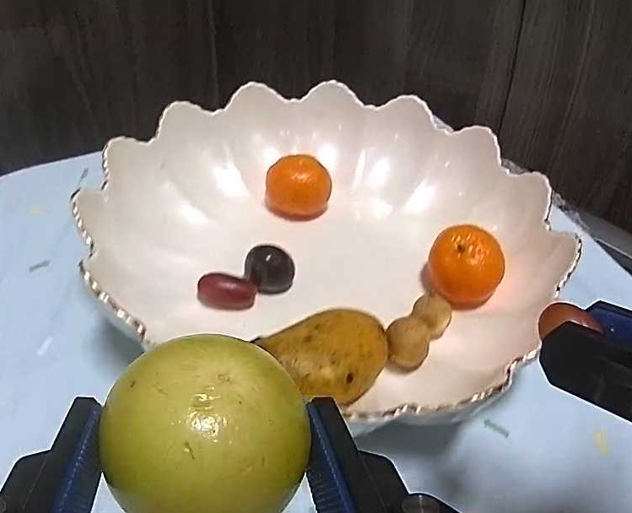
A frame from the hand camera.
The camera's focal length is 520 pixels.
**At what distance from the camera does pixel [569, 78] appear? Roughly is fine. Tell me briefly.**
Pixel [569, 78] appears at a camera distance of 436 mm.

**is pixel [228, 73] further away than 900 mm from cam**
nope

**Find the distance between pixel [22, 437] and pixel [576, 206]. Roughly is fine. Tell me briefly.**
Pixel [22, 437] and pixel [576, 206] sit about 531 mm from each other.

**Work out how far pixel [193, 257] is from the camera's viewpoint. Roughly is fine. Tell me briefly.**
Along the camera's viewing axis, pixel [193, 257] is 318 mm out.

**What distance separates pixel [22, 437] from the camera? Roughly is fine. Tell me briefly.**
The distance between the lens and pixel [22, 437] is 214 mm.

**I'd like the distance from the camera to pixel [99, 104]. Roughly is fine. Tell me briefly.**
Along the camera's viewing axis, pixel [99, 104] is 522 mm out.

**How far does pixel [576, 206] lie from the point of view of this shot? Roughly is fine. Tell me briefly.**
In camera coordinates, pixel [576, 206] has a depth of 502 mm.

